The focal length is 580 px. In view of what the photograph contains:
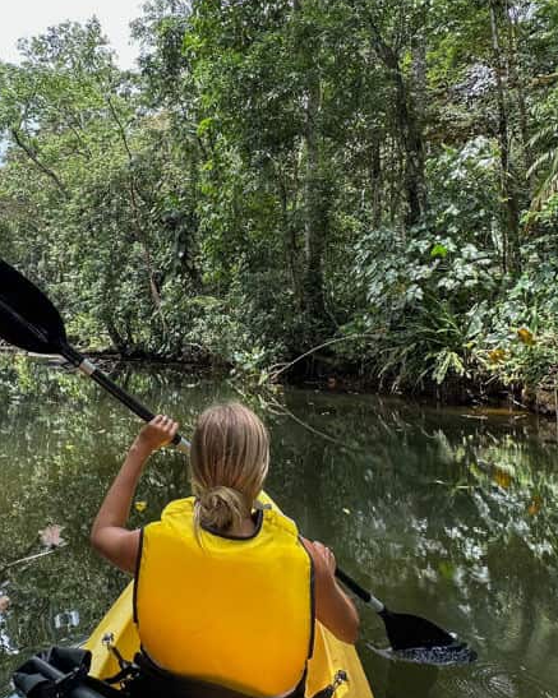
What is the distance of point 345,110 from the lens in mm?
9571

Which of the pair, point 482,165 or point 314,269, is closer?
point 482,165

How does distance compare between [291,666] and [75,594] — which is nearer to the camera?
[291,666]

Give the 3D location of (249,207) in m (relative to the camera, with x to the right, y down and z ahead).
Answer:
(-0.62, -2.76, 10.94)

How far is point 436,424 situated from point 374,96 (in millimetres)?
5248

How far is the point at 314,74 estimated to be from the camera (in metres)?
9.14

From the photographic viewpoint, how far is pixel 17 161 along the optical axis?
61.6 ft

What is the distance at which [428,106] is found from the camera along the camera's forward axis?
10.2 metres

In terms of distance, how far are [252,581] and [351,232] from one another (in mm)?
11125

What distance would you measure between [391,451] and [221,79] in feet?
22.4

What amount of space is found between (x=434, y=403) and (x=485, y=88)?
18.1 feet

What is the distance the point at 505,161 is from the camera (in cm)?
879

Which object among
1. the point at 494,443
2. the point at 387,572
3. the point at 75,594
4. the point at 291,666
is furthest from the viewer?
the point at 494,443

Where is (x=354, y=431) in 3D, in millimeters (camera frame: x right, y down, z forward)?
(859, 987, 7355)

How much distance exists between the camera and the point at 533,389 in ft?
26.4

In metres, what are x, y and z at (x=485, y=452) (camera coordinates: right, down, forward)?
(2.07, 1.04, 6.43)

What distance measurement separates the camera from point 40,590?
296 centimetres

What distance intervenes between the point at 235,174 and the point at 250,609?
10.1m

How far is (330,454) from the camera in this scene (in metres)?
6.18

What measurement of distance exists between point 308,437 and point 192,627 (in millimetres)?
5831

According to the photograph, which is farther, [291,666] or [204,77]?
[204,77]

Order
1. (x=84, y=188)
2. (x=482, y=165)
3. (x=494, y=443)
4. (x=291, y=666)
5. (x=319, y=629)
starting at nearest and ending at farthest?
(x=291, y=666)
(x=319, y=629)
(x=494, y=443)
(x=482, y=165)
(x=84, y=188)

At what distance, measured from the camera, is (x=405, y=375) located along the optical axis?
943cm
